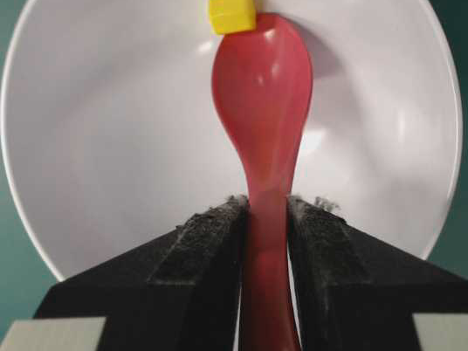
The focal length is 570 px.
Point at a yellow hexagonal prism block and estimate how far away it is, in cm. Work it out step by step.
Location: (231, 13)
Edge pixels: (208, 16), (256, 7)
Apparent size = √((256 - 208)² + (16 - 7)²) = 49 px
Actual size ≈ 1.7 cm
Depth = focal length · actual size / apparent size = 570 · 1.7 / 49 = 19.8 cm
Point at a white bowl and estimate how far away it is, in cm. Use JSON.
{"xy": [105, 141], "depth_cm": 22.1}
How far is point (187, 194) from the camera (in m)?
0.234
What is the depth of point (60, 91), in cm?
20.3
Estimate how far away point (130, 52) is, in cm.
21.6
